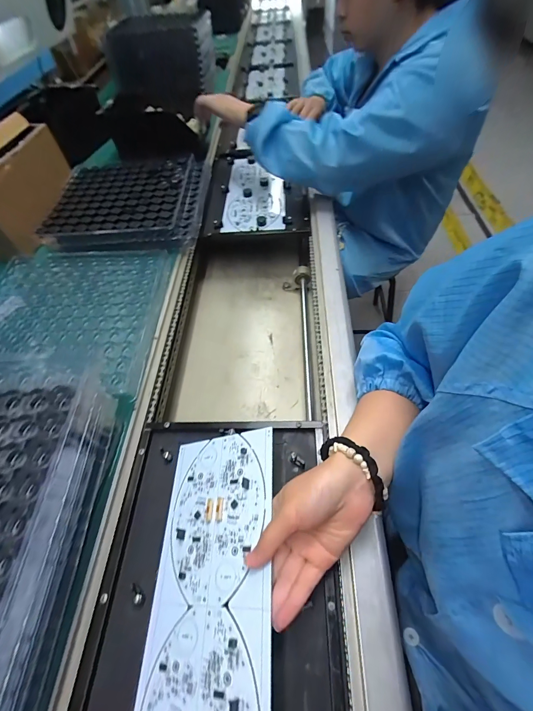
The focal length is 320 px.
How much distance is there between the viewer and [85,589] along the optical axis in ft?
1.045

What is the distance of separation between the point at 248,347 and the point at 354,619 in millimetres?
422

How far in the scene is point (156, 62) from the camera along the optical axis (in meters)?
1.081

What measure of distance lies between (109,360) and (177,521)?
0.238m

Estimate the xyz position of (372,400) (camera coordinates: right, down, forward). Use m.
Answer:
(0.116, 0.050, 0.353)

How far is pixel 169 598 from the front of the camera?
1.028 feet

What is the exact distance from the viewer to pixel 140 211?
2.032 ft

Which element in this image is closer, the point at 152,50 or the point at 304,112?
the point at 304,112

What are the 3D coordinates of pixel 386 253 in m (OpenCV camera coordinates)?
(0.341, -0.288, 0.913)

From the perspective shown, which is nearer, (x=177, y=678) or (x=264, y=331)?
(x=177, y=678)

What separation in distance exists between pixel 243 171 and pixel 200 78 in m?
0.477

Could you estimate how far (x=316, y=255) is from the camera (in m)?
0.574

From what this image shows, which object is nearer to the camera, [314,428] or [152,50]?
[314,428]

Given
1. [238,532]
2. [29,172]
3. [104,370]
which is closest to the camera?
[238,532]

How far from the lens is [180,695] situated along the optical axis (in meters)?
0.265

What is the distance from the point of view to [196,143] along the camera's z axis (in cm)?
78.3

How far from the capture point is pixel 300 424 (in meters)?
0.406

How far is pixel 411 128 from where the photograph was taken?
0.607 metres

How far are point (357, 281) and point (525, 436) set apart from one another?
798mm

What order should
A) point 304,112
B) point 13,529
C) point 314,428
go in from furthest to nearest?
point 304,112 > point 314,428 > point 13,529

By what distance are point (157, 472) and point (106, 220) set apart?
0.482 m

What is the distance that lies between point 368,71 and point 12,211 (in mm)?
827

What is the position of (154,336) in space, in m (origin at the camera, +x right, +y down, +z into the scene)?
(-0.175, -0.030, 0.504)
